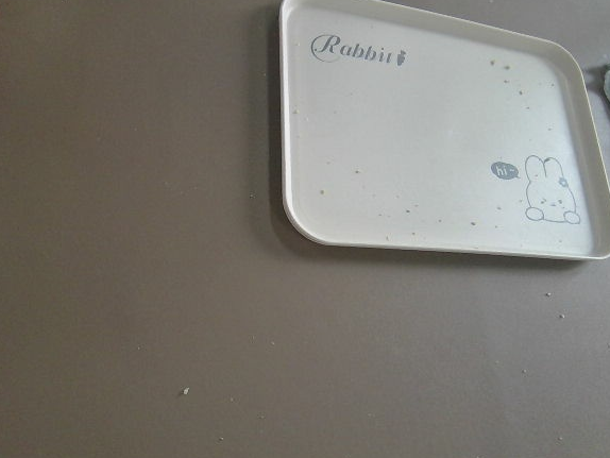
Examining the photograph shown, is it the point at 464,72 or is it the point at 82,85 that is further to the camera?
the point at 464,72

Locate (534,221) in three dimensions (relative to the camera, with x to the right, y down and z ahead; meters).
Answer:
(0.194, -0.006, 0.420)

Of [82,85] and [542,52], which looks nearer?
[82,85]

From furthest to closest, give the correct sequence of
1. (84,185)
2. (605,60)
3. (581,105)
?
(605,60) → (581,105) → (84,185)

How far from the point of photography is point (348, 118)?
39.1 centimetres

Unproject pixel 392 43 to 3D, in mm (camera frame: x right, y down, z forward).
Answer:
(76, -161, 431)

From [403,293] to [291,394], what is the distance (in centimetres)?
11.0

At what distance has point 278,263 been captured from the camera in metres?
0.336

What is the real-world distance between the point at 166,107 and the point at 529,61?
35.2 cm

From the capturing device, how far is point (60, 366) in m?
0.274

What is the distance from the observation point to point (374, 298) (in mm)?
351

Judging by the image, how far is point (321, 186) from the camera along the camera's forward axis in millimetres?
364

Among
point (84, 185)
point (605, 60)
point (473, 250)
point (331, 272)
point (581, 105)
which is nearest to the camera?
point (84, 185)

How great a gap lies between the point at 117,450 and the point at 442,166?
309 millimetres

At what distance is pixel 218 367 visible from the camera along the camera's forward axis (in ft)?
0.990

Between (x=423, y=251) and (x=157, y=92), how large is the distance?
0.739 ft

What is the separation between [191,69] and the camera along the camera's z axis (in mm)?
360

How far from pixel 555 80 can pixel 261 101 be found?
0.996 feet

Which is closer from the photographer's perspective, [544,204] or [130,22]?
[130,22]

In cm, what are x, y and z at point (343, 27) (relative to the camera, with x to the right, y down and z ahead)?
(3.3, -17.0, 41.8)

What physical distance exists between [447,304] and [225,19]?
0.275 metres

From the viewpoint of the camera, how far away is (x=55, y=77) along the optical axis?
32.5cm

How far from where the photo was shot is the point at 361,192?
374mm
